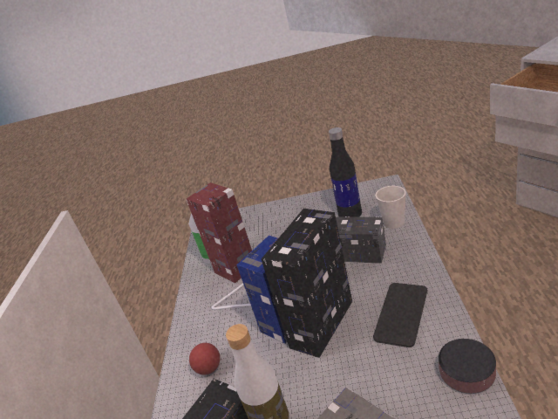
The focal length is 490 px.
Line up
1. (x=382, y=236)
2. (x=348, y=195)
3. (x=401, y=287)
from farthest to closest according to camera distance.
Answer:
(x=348, y=195) → (x=382, y=236) → (x=401, y=287)

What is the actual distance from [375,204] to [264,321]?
18.61 inches

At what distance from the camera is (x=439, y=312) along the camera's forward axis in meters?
0.904

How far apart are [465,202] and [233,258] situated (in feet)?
5.173

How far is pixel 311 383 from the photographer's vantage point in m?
0.837

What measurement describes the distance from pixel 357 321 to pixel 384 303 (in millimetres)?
63

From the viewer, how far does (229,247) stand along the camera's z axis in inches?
42.07

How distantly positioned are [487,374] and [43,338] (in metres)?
0.965

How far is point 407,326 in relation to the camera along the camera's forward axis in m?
0.881

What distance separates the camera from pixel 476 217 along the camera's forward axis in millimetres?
2201

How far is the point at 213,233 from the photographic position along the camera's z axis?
104.6 cm

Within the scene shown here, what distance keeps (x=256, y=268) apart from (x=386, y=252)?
35.7 centimetres

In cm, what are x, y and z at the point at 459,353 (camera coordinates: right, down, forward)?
(28.6, 22.9, 77.8)

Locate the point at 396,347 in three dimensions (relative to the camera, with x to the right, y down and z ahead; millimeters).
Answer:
(206, 242, 859)

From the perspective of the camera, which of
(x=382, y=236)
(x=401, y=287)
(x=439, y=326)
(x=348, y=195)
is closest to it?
(x=439, y=326)

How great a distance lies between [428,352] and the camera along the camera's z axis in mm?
836

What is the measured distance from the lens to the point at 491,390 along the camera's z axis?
75.2cm

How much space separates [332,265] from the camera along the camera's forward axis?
88.0 centimetres

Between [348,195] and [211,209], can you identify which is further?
[348,195]

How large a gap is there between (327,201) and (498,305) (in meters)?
0.880

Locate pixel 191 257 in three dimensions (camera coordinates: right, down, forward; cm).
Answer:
(-22.1, 12.0, 123.4)

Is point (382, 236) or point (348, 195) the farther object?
point (348, 195)

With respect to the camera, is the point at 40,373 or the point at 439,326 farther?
the point at 40,373
